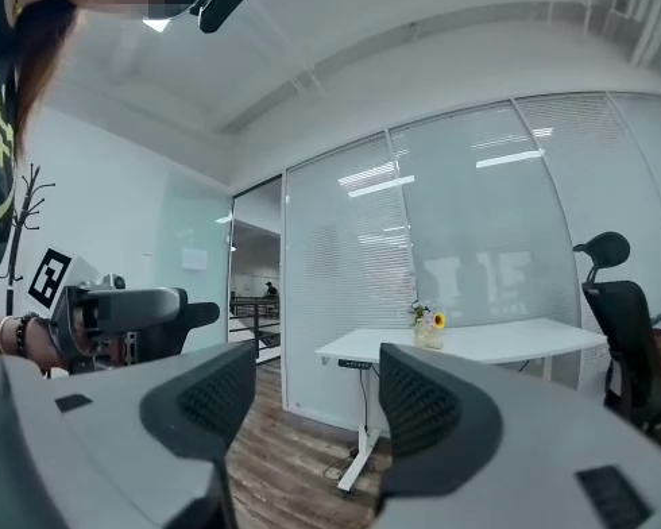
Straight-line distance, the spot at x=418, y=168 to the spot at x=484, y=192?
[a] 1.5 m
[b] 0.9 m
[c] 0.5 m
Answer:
[c]
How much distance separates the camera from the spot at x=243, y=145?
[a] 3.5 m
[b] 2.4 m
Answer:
[b]
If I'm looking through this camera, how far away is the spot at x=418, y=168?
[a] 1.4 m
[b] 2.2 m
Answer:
[a]
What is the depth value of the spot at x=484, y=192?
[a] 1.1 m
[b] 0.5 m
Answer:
[a]
